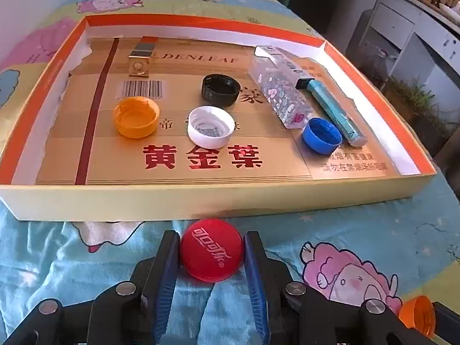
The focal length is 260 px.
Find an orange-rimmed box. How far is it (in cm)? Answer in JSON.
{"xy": [86, 192], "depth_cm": 10.3}
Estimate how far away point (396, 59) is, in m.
1.136
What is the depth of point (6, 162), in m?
0.104
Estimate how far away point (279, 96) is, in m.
0.202
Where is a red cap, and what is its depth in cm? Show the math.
Position in the image: (212, 250)
Endpoints: (211, 218), (211, 282)
Size in the image = 282 − 218 = 64 px
Actual size ≈ 3.0 cm
Depth = focal length × actual size / size in the image = 260 × 3.0 / 64 = 12.2 cm
